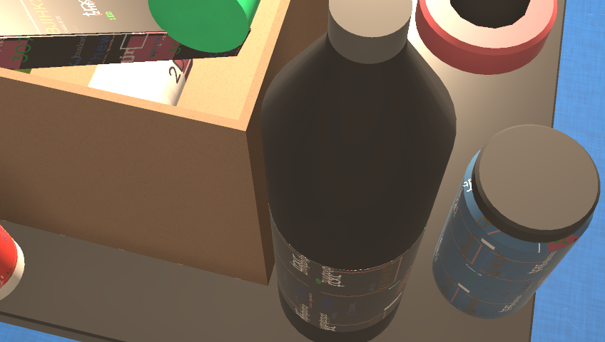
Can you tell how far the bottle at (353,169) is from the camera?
31.2 cm
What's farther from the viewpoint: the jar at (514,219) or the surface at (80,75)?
the surface at (80,75)
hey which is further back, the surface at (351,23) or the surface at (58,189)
the surface at (58,189)
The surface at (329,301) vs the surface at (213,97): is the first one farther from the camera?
no
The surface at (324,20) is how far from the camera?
52.8 cm
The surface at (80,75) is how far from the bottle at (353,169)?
38.8 cm
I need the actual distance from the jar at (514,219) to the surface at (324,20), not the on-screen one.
20.3 cm
